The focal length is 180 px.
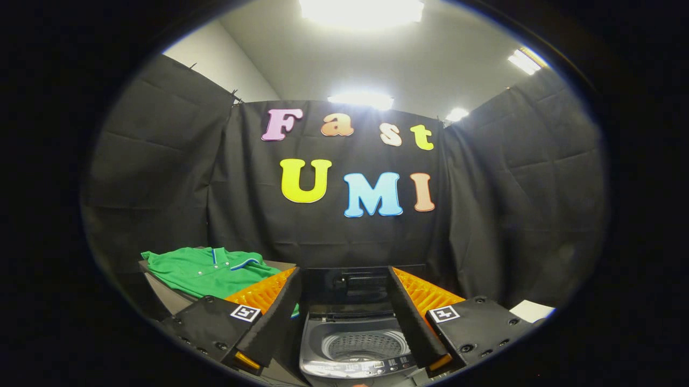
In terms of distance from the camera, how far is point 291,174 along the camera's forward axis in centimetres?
103.8

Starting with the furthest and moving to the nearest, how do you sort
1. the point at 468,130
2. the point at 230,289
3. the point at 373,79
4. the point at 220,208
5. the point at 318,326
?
the point at 373,79, the point at 468,130, the point at 220,208, the point at 318,326, the point at 230,289

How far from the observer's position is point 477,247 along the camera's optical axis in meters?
0.802

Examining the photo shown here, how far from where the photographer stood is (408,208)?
3.476 feet

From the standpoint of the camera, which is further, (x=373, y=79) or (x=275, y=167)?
(x=373, y=79)

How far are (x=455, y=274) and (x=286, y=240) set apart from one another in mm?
1059

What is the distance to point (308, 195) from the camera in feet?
3.382

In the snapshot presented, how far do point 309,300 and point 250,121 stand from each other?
4.157 ft

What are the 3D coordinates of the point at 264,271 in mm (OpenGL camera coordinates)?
(-182, -175, -319)

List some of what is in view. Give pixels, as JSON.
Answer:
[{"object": "drum", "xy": [366, 346]}, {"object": "table", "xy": [168, 292]}]

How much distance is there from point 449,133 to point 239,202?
165.1 centimetres

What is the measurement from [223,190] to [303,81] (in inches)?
88.64

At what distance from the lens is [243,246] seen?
0.885m

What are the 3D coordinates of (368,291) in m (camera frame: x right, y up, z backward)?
(0.058, -0.298, -0.443)

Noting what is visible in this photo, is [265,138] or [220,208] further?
[265,138]

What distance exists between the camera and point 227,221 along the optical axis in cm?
86.0

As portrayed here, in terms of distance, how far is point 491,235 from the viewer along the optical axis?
76.1 cm

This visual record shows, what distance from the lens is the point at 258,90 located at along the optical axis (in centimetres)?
160.1
